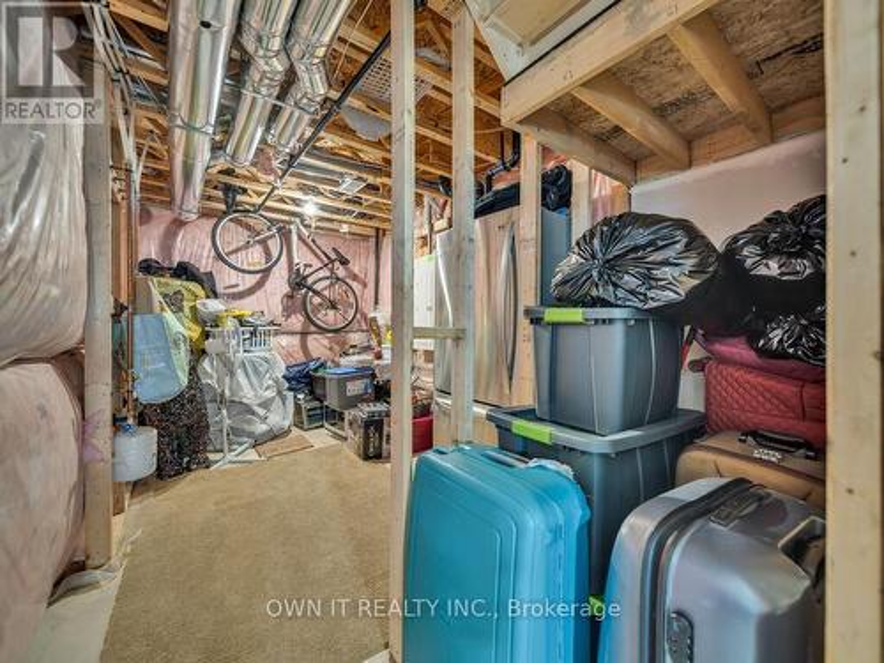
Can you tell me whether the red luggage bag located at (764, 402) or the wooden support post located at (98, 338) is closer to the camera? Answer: That's the red luggage bag.
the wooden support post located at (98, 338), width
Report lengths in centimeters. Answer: 10.3 centimeters, roughly.
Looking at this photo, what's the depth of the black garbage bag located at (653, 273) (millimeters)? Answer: Depth: 1227 millimeters.
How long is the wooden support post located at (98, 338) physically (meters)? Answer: I'd say 2.417 meters.
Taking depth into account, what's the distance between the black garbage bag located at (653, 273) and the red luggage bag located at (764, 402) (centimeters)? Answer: 52.7 centimeters or so.
